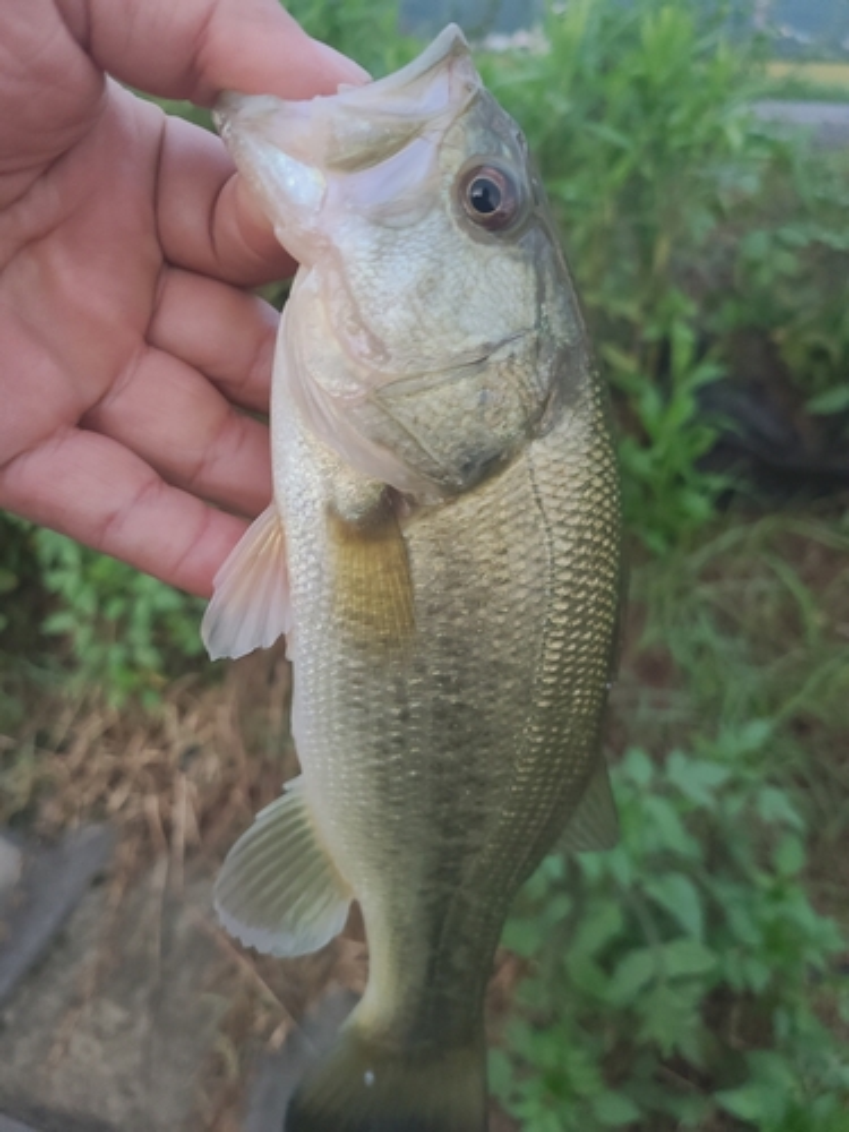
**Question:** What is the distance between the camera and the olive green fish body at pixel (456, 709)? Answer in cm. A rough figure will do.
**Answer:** About 23 centimetres.

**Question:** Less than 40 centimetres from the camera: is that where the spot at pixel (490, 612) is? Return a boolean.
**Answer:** True

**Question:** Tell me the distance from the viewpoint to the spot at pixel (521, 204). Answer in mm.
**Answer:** About 225 millimetres.

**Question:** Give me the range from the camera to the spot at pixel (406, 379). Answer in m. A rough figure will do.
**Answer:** About 0.22 metres.

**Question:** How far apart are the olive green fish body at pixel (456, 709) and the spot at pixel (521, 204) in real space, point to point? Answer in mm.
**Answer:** About 89 millimetres.

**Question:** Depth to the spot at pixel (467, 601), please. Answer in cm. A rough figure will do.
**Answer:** About 23 centimetres.

